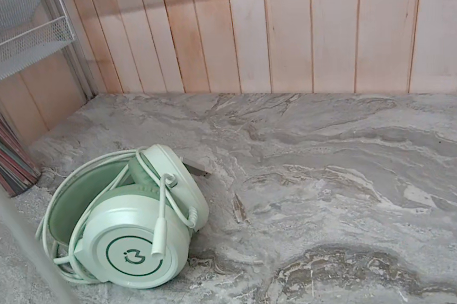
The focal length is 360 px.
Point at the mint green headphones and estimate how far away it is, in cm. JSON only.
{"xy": [129, 208], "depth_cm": 30.4}
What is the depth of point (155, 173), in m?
0.339
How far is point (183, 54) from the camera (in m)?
0.731
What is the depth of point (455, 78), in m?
0.513
